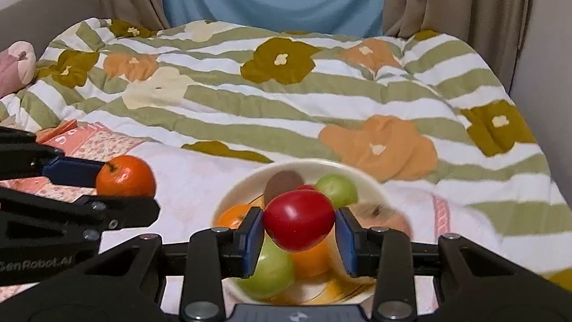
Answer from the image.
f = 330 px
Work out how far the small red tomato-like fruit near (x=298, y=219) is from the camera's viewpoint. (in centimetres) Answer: 13.3
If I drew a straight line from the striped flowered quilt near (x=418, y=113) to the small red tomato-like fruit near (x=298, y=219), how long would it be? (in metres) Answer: 0.737
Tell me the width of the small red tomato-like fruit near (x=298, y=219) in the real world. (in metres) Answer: 0.031
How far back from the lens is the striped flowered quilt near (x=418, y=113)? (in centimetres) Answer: 79.6
